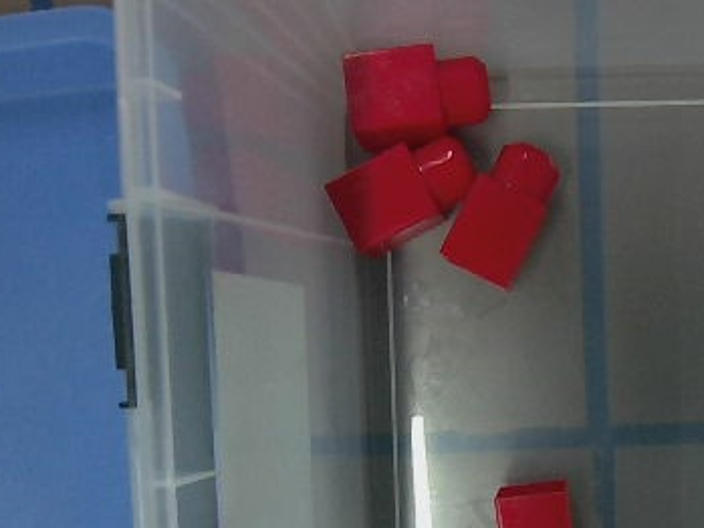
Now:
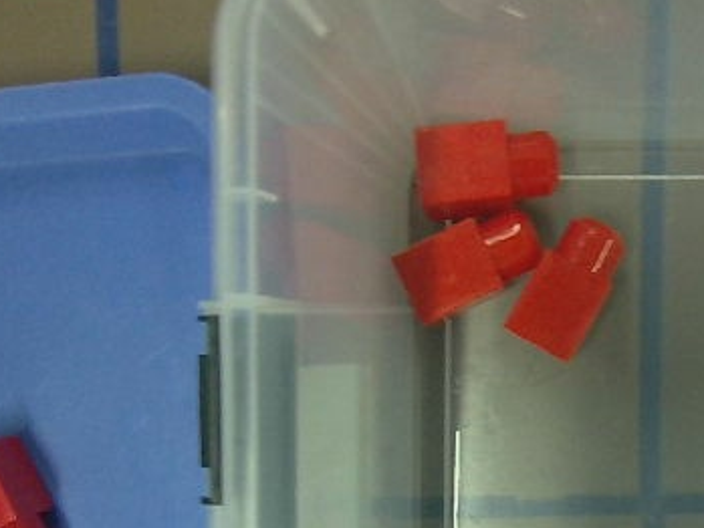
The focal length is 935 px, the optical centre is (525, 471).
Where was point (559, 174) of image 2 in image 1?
[491, 102]
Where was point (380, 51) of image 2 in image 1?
out of view
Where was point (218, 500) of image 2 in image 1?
[134, 402]
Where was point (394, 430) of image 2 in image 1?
[335, 362]
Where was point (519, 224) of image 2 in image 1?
[452, 151]
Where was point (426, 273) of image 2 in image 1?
[360, 198]
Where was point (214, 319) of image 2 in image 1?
[122, 217]
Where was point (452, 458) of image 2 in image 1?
[398, 393]
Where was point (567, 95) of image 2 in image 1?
[497, 19]
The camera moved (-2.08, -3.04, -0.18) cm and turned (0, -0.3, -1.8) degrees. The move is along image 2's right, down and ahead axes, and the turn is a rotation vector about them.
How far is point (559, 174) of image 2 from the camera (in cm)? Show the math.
In image 1: (491, 102)
Lens distortion: small
Without the rotation = (491, 102) rotated by (0, 0.3, 1.8) degrees = (508, 101)
Shift in y = 101 - 174 = -73 px
Pixels from centre = 101 - 471 = -370 px
Depth = (focal length × move down - pixels from centre × move ahead) / shift = (935 × (-3.04) - (-370) × (-0.18)) / (-73) = (-2842.4 - 66.6) / (-73) = -2909 / (-73) = 39.8 cm
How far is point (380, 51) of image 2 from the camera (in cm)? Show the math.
In image 1: out of view, so can't triangulate
Depth ≈ 31.1 cm
